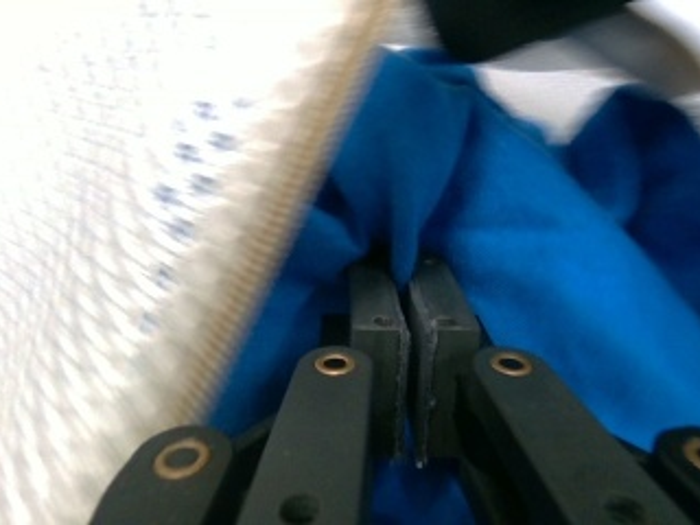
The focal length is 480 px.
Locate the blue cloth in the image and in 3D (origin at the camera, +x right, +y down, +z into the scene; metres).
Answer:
[537, 263], at (0.037, 0.000, 0.094)

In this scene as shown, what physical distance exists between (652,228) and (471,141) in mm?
60

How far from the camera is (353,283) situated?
91mm

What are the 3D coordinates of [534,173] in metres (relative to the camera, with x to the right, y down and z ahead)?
(0.039, -0.019, 0.101)

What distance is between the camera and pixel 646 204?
5.04 inches

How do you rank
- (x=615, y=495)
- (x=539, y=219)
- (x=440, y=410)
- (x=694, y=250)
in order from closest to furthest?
(x=615, y=495) < (x=440, y=410) < (x=539, y=219) < (x=694, y=250)

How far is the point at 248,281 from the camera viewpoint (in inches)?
3.75

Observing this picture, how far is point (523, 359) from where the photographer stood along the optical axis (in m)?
0.071

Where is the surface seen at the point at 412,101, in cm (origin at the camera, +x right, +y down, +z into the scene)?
(1.3, -3.3, 9.7)

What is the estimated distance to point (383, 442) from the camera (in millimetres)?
81

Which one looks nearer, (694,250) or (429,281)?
(429,281)

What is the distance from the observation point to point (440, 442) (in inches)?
3.12

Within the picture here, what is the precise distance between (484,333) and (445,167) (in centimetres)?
3.6

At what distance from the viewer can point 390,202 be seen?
3.80 inches

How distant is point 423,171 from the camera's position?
9.6 centimetres

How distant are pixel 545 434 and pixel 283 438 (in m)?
0.031

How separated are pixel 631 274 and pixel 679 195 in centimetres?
4.3

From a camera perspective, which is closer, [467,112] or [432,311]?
[432,311]
